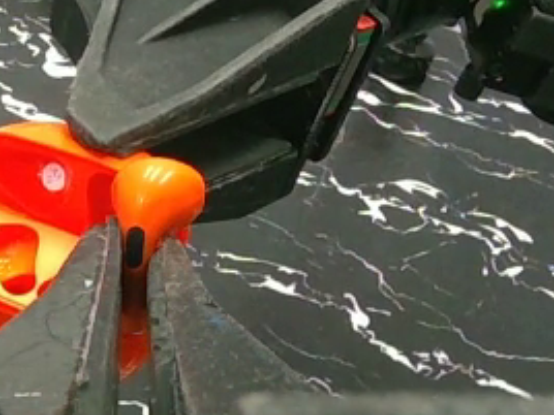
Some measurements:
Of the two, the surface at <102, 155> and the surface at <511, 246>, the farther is the surface at <511, 246>.
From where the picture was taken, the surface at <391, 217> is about 0.458 metres away.
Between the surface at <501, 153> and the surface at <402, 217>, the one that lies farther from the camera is the surface at <501, 153>.
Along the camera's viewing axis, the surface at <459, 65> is 0.610 metres out.
